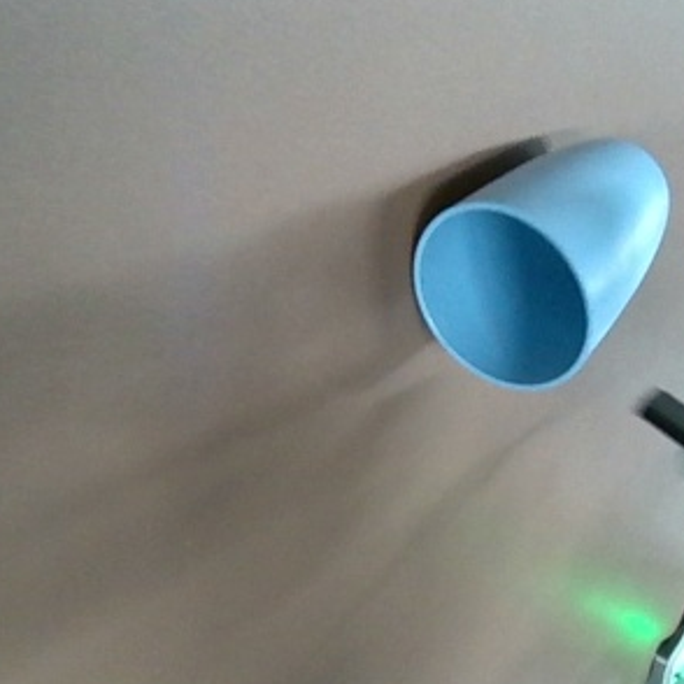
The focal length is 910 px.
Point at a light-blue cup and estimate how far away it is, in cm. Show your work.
Position in the image: (531, 266)
Edge pixels: (484, 189), (616, 320)
Apparent size = sqrt((616 - 484)^2 + (320 - 189)^2) = 186 px
Actual size: about 7.1 cm
Depth = focal length * actual size / apparent size = 910 * 7.1 / 186 = 34.7 cm
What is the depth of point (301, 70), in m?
0.278
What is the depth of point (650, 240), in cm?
37.0
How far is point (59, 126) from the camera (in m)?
0.226
